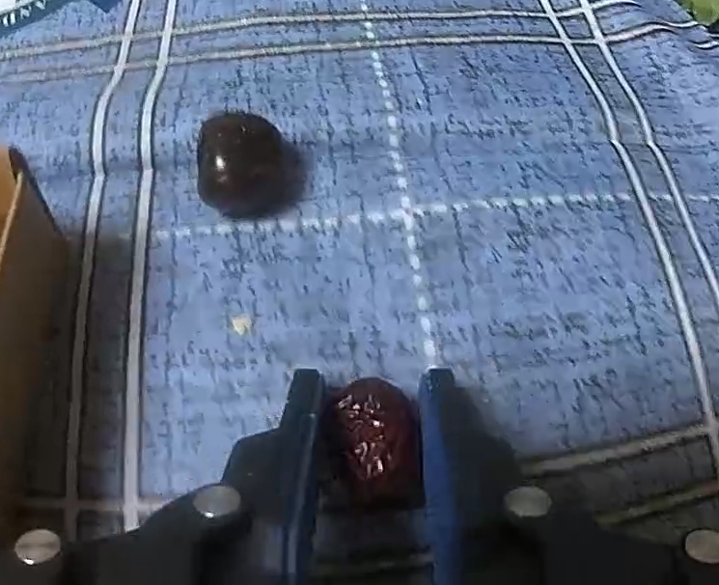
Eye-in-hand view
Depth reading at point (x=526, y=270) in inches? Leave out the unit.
5.8
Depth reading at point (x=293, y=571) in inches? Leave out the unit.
2.9
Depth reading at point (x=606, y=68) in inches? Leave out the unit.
7.2
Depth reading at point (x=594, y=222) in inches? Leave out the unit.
6.1
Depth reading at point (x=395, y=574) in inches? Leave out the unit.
4.5
